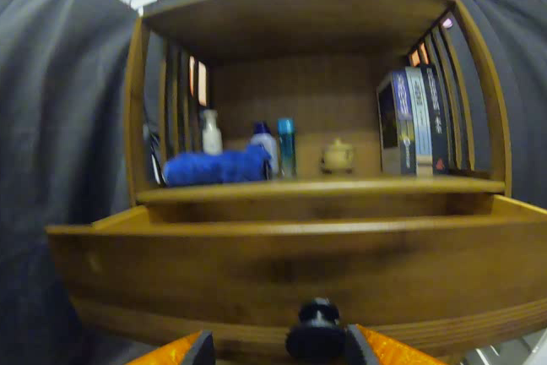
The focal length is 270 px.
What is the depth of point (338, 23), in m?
0.406
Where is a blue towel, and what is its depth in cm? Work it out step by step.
Pixel: (193, 169)
Opposite edges: (163, 170), (269, 161)
Span in the image = √((269 - 163)² + (170 - 161)²) = 106 px
Physical span ≈ 18.5 cm
Depth = focal length × physical span / span in the image = 270 × 18.5 / 106 = 47.1 cm
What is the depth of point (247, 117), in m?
0.692
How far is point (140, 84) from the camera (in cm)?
35.7
